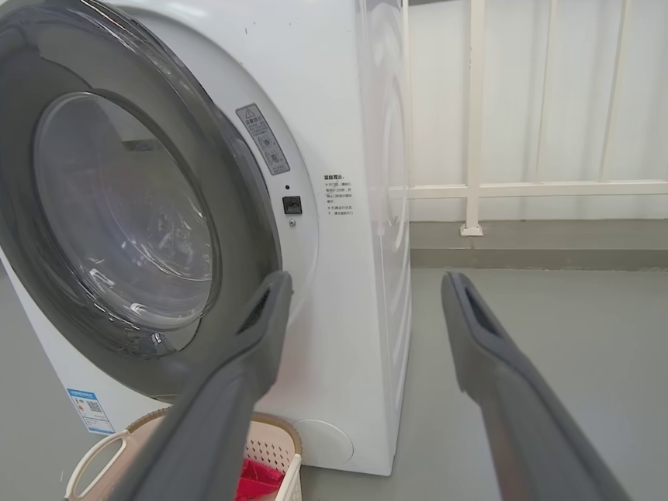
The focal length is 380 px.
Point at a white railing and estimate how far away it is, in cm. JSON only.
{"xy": [473, 189], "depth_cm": 131.2}
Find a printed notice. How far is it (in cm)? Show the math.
Location: (335, 185)
Opposite edges: (336, 174), (340, 214)
Span in pixels = sqrt((340 - 336)^2 + (214 - 174)^2) = 40 px
Real span ≈ 4.5 cm
Depth = focal length * real span / span in pixels = 380 * 4.5 / 40 = 42.8 cm
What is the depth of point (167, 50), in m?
0.35
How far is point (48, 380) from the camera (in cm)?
94.8
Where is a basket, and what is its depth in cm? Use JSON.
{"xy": [273, 447], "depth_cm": 59.2}
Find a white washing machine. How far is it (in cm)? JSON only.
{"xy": [163, 77], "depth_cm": 35.1}
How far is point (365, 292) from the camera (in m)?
0.47
